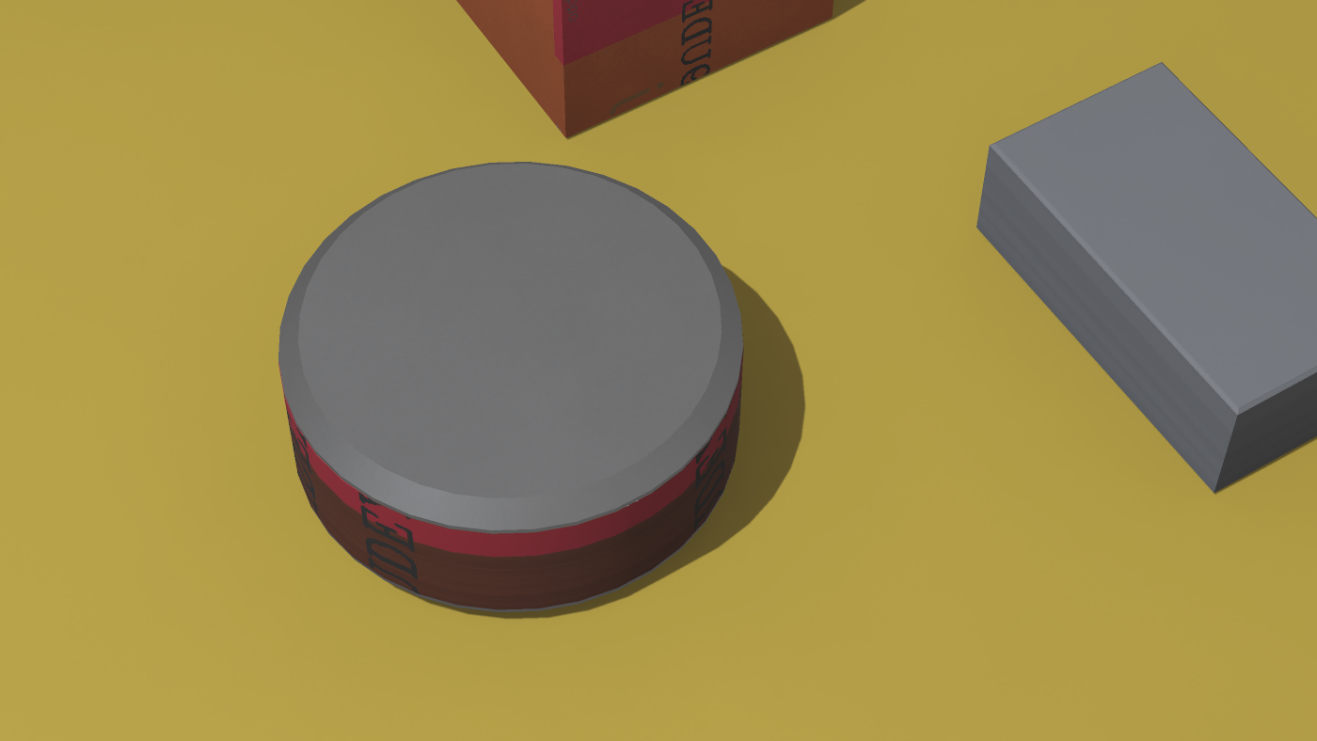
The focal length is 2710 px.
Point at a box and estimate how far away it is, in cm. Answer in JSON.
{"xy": [1168, 266], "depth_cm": 51.3}
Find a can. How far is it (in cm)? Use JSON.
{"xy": [513, 385], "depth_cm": 48.5}
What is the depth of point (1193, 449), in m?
0.513
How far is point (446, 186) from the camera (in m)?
0.513
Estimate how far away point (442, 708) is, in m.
0.485
